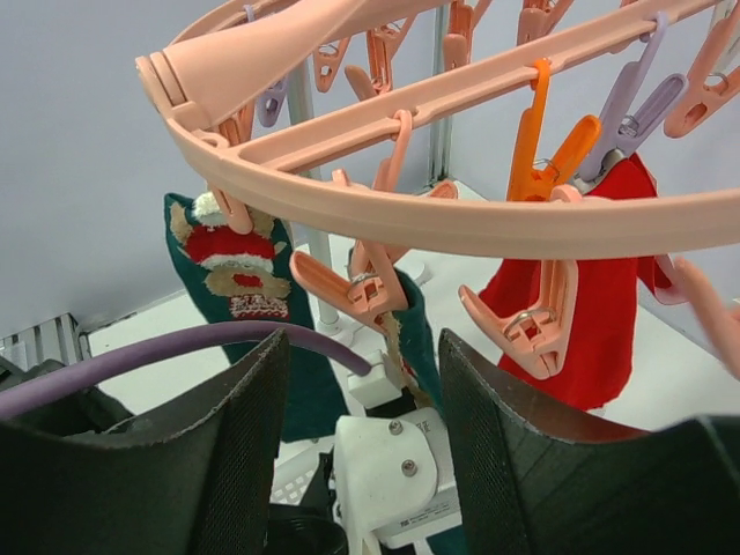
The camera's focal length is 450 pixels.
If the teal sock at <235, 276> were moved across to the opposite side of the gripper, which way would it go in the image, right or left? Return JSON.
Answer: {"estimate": "right"}
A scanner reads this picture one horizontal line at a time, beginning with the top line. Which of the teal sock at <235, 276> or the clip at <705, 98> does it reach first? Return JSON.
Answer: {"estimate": "the clip"}
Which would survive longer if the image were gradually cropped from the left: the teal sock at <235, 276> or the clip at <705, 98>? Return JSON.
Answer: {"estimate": "the clip"}
